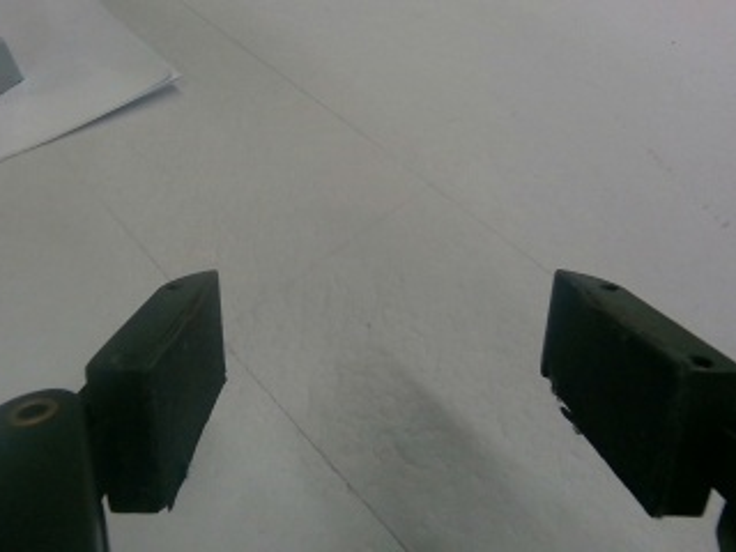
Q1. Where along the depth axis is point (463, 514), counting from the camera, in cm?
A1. 11.9 centimeters

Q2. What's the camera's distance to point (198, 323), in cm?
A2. 8.1 centimeters

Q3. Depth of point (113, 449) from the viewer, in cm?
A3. 6.5 centimeters

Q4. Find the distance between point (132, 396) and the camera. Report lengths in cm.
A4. 6.3 centimeters

